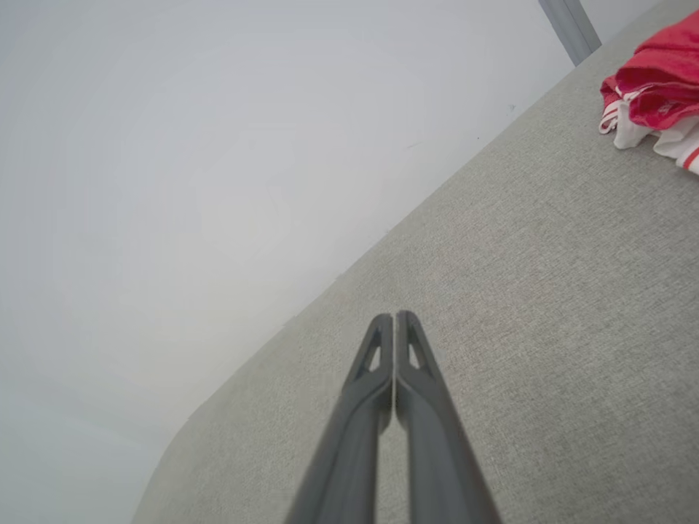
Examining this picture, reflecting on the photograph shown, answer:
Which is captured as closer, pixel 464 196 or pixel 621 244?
pixel 621 244

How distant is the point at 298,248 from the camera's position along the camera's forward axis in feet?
2.231

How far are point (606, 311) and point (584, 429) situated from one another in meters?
0.059

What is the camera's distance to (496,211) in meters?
0.283

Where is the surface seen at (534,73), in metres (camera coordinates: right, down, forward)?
(0.275, -0.282, 0.510)

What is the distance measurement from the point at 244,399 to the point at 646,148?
18.51 inches

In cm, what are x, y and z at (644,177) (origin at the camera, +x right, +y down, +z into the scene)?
(17.3, -5.0, 19.3)

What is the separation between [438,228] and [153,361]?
0.675 meters

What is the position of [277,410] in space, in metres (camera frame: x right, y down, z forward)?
(-0.070, 0.146, 0.364)

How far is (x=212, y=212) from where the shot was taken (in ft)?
2.106

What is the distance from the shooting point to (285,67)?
0.524 m

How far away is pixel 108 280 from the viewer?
66.9 centimetres

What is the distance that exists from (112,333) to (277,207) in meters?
0.409

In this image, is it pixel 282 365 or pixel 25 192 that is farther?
pixel 25 192

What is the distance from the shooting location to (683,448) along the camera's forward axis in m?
0.119

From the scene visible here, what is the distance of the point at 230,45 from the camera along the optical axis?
0.510m

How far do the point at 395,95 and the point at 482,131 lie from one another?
0.150 metres

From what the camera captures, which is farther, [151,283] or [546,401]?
[151,283]

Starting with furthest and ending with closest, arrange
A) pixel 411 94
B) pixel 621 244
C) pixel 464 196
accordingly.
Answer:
pixel 411 94
pixel 464 196
pixel 621 244

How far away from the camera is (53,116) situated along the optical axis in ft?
1.740

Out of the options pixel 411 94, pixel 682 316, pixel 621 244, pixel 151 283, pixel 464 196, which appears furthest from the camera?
pixel 151 283

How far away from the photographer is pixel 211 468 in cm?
41.1

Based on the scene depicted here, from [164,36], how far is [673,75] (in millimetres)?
569
